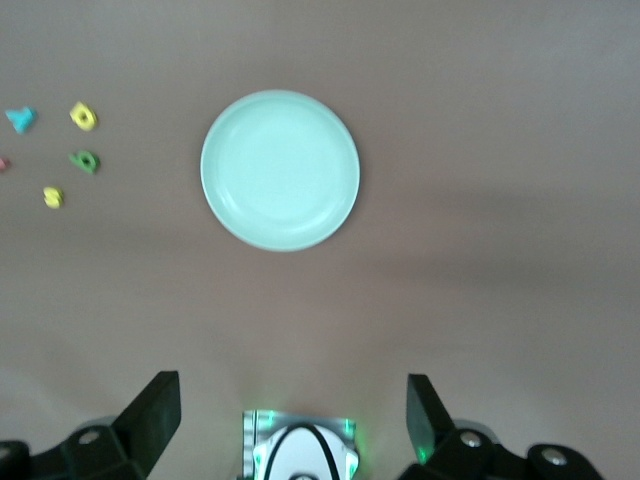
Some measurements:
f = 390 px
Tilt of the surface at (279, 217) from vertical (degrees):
87°
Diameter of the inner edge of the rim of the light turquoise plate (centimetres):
19.0cm
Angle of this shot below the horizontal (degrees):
68°
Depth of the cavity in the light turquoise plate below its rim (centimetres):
1.9cm
